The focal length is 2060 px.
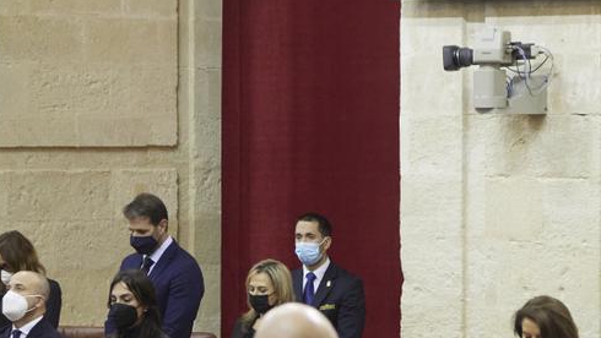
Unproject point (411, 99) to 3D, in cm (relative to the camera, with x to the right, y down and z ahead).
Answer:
(53, -33, 984)

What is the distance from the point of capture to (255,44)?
479 inches

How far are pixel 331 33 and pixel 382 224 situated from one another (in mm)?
1143

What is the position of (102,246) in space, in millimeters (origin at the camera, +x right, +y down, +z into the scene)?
(-1129, 444, 11759)

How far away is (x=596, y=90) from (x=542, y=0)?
1.61ft

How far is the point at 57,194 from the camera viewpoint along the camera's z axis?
38.0 feet

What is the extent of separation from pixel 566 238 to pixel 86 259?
340 cm

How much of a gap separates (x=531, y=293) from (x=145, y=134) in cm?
327

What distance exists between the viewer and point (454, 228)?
9670 millimetres

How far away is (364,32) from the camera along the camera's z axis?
11.6 metres

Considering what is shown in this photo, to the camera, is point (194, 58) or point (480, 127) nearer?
point (480, 127)

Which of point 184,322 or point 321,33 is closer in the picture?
point 184,322

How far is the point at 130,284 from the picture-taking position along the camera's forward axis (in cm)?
821

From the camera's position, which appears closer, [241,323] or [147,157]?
[241,323]

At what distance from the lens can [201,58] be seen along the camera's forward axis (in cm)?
1213

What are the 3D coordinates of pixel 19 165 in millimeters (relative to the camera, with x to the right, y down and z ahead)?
(-1556, -17, 11424)

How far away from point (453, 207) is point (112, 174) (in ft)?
9.08

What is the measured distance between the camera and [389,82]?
11.5m

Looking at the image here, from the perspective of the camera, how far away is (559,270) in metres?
9.33

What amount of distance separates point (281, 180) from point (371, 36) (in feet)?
3.43

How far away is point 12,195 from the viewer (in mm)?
11373
